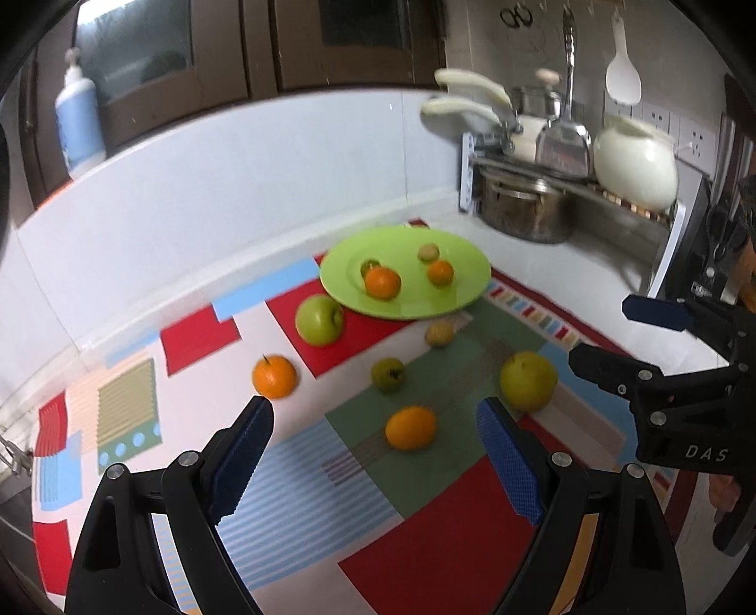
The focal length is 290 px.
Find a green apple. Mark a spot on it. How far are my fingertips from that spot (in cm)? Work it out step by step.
Where the fingertips would meet: pixel (374, 396), depth ≈ 13.1 cm
Green apple: pixel (319, 319), depth ≈ 26.8 cm
Ahead = object depth − fingertip depth = 26.8 − 13.1 = 13.7 cm
Right of the fingertips ≈ -5.2 cm
Down from the fingertips ≈ -3.6 cm
Straight-line distance = √(ahead² + right² + down²) = √(13.7² + (-5.2)² + (-3.6)²) = 15.1 cm
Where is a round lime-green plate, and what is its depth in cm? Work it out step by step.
Location: (466, 279)
Edges: (319, 272), (491, 272)
Size in the image = 491 − 319 = 172 px
True size ≈ 21.9 cm
Depth = focal length × true size / size in the image = 290 × 21.9 / 172 = 36.9 cm
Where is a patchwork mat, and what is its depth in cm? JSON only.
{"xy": [453, 543], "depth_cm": 14.5}
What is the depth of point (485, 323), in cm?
30.1
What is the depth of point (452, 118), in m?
0.432
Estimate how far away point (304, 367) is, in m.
0.274
